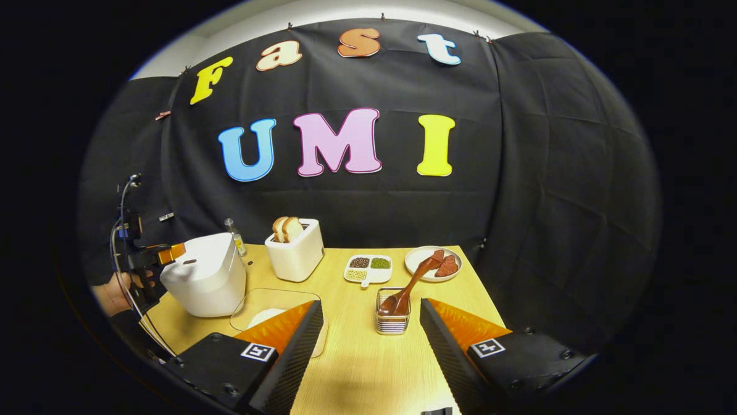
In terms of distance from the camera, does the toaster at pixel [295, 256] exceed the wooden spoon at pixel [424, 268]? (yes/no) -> Yes
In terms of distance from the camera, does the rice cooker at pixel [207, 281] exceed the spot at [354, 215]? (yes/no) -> No
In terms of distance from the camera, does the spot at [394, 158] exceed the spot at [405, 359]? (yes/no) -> Yes
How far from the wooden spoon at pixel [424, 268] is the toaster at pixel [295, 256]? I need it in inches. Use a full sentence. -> distance from the toaster at pixel [295, 256] to the wooden spoon at pixel [424, 268] is roughly 14.7 inches
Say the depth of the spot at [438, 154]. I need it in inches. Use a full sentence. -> In this image, the depth of the spot at [438, 154] is roughly 30.4 inches.
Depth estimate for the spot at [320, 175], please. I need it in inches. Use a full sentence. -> The spot at [320, 175] lies at roughly 31.6 inches from the camera.
